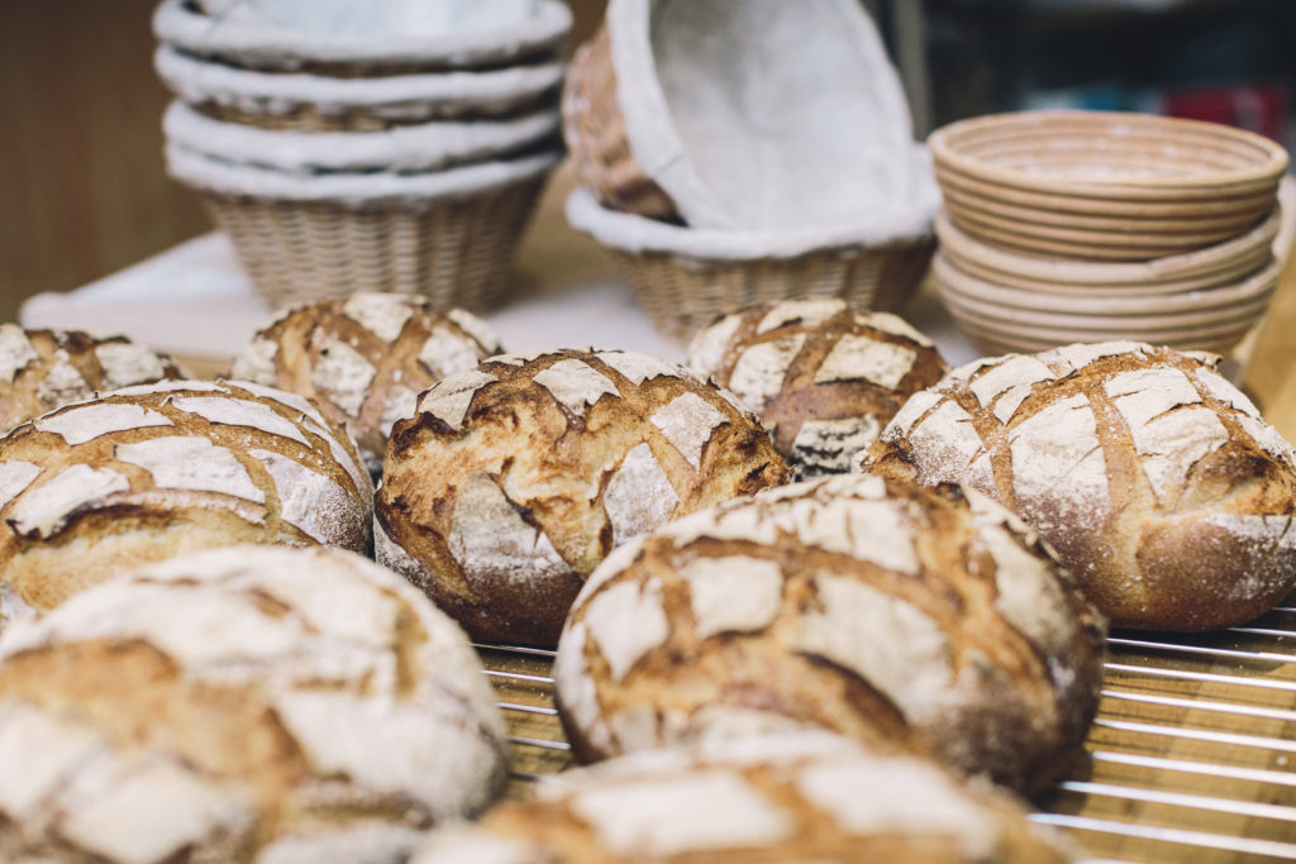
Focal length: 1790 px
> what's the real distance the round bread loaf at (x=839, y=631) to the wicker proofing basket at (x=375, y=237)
58 cm
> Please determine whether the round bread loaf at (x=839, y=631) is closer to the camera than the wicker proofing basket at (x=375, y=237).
yes
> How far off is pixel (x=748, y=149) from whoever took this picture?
122 cm
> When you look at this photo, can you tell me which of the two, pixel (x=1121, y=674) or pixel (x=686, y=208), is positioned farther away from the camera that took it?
pixel (x=686, y=208)
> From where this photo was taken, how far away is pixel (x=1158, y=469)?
82 cm
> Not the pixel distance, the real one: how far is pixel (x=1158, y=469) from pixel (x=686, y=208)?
38 cm
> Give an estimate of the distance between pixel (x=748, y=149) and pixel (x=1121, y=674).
53 cm
